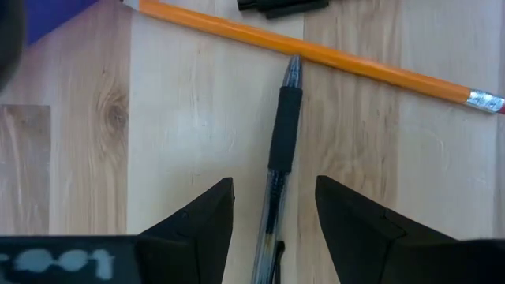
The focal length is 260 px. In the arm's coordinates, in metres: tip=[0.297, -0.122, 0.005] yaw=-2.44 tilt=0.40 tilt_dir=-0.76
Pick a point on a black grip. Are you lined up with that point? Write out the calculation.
Black grip: pixel (281, 150)
Going straight down, the gripper lands at: (276, 185)
Gap right in the image ≈ 0.002 m
Gap up in the image ≈ 0.017 m
Image right, in the arm's axes = (cos(yaw), sin(yaw)) = (cos(-2.44), sin(-2.44)) = (-0.764, -0.645)
Image up, in the arm's axes = (-sin(yaw), cos(yaw)) = (0.645, -0.764)
Move = gap right × image right + gap up × image up = 0.002 × (-0.764, -0.645) + 0.017 × (0.645, -0.764) = (0.009, -0.014) m
Goal = tip + move = (0.297, -0.122) + (0.009, -0.014) = (0.306, -0.136) m
Length of the move = √(0.009² + (-0.014)²) = 0.017 m
Lined up (within 0.02 m)? 0.017 < 0.02, so yes
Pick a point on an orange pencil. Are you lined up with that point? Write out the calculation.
Orange pencil: pixel (331, 57)
Going straight down, the gripper lands at: (276, 185)
Gap right in the image ≈ 0.026 m
Gap up in the image ≈ 0.060 m
Image right, in the arm's axes = (cos(yaw), sin(yaw)) = (cos(-2.44), sin(-2.44)) = (-0.764, -0.645)
Image up, in the arm's axes = (-sin(yaw), cos(yaw)) = (0.645, -0.764)
Move = gap right × image right + gap up × image up = 0.026 × (-0.764, -0.645) + 0.060 × (0.645, -0.764) = (0.019, -0.063) m
Goal = tip + move = (0.297, -0.122) + (0.019, -0.063) = (0.316, -0.185) m
Length of the move = √(0.019² + (-0.063)²) = 0.066 m
Lined up (within 0.02 m)? 0.066 ≥ 0.02, so no
